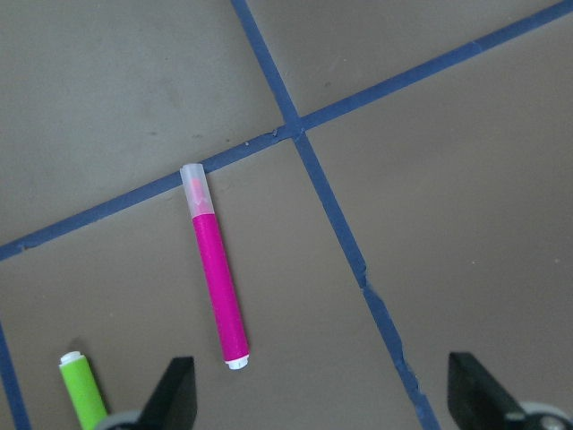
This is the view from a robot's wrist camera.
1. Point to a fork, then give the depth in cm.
I don't see a fork.
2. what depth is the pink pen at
About 26.4 cm.
